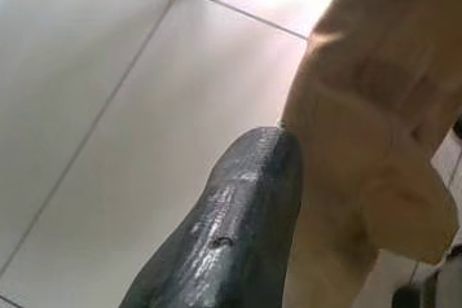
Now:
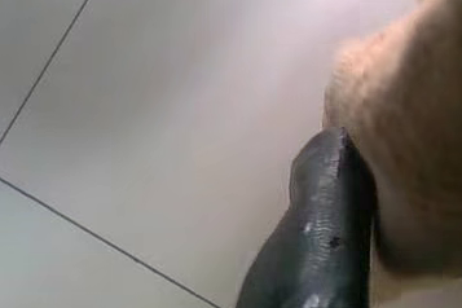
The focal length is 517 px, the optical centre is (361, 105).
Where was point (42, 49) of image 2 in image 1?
[50, 176]
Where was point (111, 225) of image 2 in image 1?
out of view
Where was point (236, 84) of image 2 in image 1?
hidden
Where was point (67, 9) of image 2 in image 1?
[74, 138]
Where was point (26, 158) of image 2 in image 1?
[32, 278]
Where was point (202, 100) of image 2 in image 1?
hidden
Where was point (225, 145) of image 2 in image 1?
hidden
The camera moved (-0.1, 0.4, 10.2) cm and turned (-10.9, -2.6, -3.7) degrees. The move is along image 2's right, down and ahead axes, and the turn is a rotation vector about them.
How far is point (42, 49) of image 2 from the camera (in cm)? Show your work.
In image 1: (50, 176)
Lens distortion: small
With the camera's turn undone = (50, 176) rotated by (10.9, 2.6, 3.7) degrees = (82, 58)
Disparity in x = 82 - 42 = 40 px
Pixels from centre = 82 - 361 = -279 px
Depth = (focal length × move right - pixels from centre × move ahead) / disparity = (517 × (-0.1) - (-279) × 10.2) / 40 = (-51.7 - (-2845.8)) / 40 = 2794.1 / 40 = 69.9 cm
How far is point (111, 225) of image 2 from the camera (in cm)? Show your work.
In image 1: out of view, so can't triangulate
Estimated depth ≈ 66.7 cm
